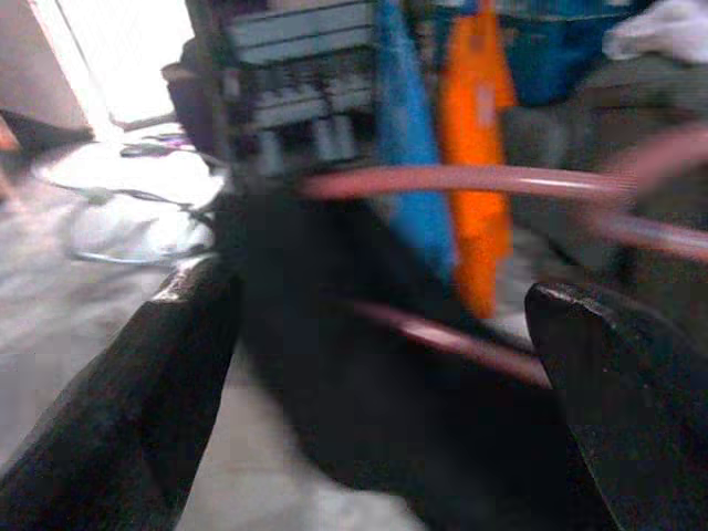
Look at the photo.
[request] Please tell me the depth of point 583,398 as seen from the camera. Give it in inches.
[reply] Somewhere near 3.1 in.
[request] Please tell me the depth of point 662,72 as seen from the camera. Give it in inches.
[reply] Somewhere near 34.6 in.
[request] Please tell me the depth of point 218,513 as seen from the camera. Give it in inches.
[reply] Somewhere near 33.0 in.
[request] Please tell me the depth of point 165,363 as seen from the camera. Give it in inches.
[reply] Somewhere near 2.5 in.
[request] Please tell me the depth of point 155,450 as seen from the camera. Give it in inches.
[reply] Somewhere near 2.4 in.
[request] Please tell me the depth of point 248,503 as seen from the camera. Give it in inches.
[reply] Somewhere near 33.3 in.
